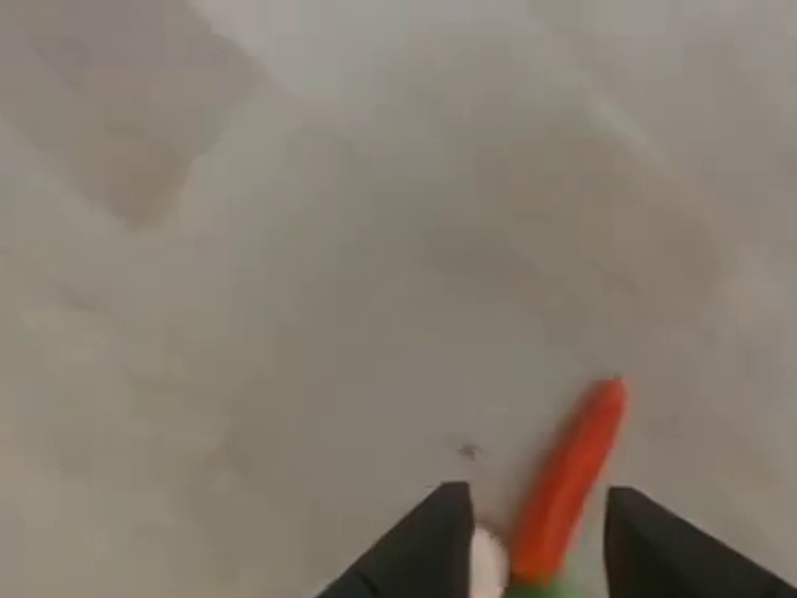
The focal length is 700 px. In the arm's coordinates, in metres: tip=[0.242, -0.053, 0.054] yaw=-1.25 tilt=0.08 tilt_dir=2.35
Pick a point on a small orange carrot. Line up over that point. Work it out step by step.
Small orange carrot: at (569, 476)
Spot straight below the gripper: (543, 369)
Gap right in the picture ≈ 0.007 m
Gap up in the picture ≈ -0.027 m
Picture right, in the arm's axes = (cos(yaw), sin(yaw)) = (cos(-1.25), sin(-1.25)) = (0.315, -0.949)
Picture up, in the arm's axes = (-sin(yaw), cos(yaw)) = (0.949, 0.315)
Move = gap right × picture right + gap up × picture up = 0.007 × (0.315, -0.949) + (-0.027) × (0.949, 0.315) = (-0.023, -0.015) m
Goal = tip + move = (0.242, -0.053) + (-0.023, -0.015) = (0.219, -0.068) m
Length of the move = √((-0.023)² + (-0.015)²) = 0.027 m
Already lined up (within 0.02 m)? 0.027 ≥ 0.02, so no
